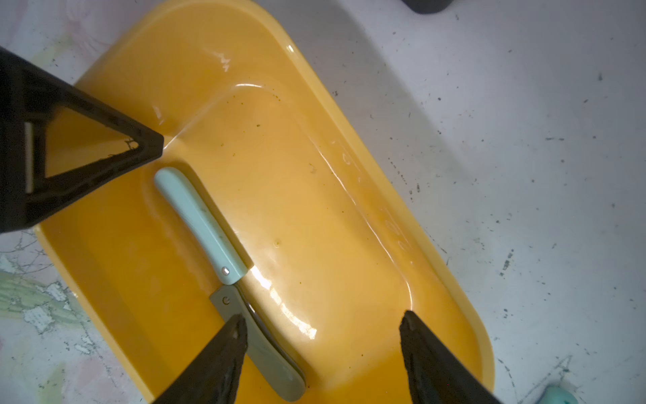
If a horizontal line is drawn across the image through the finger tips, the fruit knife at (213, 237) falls above it.
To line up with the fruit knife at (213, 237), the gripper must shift left.
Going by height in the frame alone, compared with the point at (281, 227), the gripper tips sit lower.
